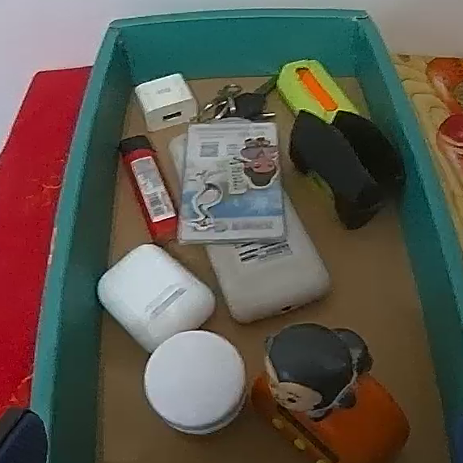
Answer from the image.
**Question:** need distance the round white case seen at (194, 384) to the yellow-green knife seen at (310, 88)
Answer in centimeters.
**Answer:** about 22.6 cm

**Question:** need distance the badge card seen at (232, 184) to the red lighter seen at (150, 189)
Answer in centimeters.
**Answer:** about 4.9 cm

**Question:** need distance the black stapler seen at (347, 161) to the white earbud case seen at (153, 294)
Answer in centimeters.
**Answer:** about 12.3 cm

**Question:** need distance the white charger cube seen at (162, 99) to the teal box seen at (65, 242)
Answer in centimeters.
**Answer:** about 14.1 cm

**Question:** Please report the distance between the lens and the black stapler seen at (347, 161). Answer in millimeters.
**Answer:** about 257 mm

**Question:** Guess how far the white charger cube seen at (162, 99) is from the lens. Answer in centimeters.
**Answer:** about 31.9 cm

